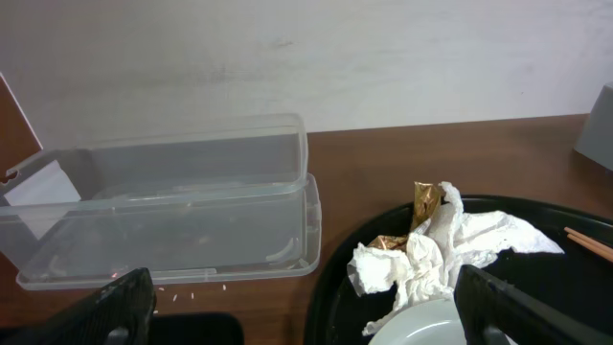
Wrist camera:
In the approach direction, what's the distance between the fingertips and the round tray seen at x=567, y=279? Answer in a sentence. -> The remaining forward travel before the fingers are even with the round tray seen at x=567, y=279 is 5.5in.
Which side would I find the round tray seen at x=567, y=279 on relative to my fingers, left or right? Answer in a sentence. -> The side of the gripper that the round tray seen at x=567, y=279 is on is the right.
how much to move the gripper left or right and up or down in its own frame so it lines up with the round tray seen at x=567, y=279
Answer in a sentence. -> To line the gripper up with the round tray seen at x=567, y=279 in its own frame, it should move 9.4in right and 5.5in down.
